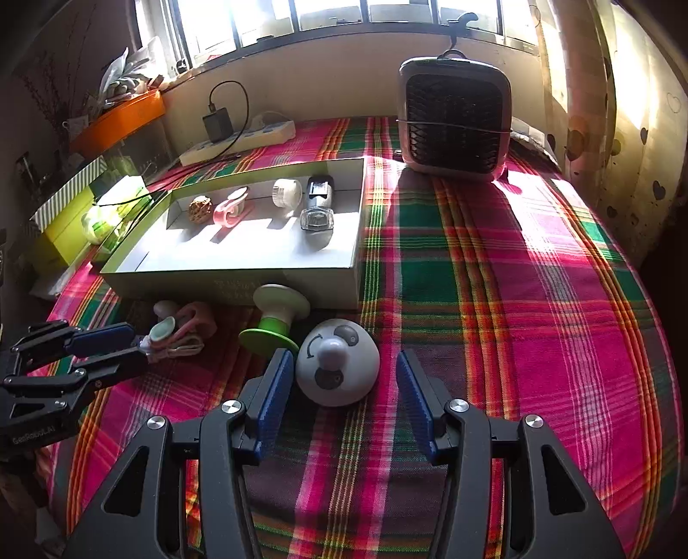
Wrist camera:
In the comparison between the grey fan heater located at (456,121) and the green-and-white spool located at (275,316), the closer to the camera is the green-and-white spool.
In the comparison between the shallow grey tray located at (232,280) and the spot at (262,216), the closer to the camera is the shallow grey tray located at (232,280).
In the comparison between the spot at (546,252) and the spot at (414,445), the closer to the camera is the spot at (414,445).
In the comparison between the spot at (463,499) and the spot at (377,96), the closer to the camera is the spot at (463,499).
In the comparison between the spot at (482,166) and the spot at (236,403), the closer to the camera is the spot at (236,403).
